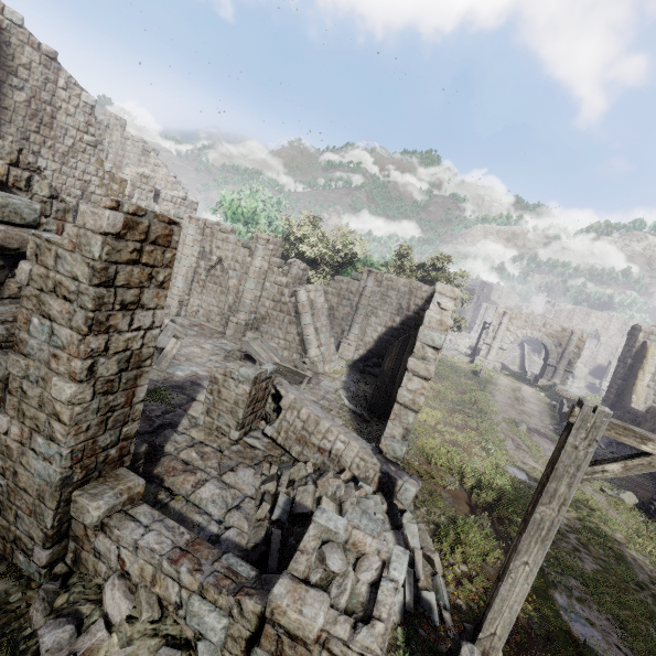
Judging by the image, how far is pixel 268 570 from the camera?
6.20 metres

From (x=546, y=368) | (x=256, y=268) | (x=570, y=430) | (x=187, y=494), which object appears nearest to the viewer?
(x=570, y=430)

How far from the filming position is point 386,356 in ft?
47.5

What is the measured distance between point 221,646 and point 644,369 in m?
26.7

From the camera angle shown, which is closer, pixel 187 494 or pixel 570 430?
pixel 570 430

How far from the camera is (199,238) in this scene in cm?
2051

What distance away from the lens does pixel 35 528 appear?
511 centimetres

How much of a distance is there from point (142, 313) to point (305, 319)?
13.5 meters

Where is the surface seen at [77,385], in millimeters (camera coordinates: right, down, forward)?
(-3372, 772, 4681)

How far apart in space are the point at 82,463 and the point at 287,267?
795 inches

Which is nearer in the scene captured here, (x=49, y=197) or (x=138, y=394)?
(x=138, y=394)

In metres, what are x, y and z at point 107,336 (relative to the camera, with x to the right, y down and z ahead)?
(-3.07, 0.12, 4.85)

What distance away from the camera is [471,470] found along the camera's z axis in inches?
451

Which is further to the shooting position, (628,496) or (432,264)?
(432,264)

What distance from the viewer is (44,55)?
15538 millimetres

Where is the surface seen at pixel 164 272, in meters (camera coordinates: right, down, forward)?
(-2.55, -0.86, 5.44)

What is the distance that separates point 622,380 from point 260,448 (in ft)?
79.7

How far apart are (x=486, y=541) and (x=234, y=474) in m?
6.29

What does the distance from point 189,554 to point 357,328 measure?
1860 cm

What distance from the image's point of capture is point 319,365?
60.3 feet

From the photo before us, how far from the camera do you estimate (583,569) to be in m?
8.86

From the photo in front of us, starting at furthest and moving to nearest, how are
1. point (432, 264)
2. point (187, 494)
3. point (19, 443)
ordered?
point (432, 264)
point (187, 494)
point (19, 443)

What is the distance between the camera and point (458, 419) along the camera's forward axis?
1736 centimetres
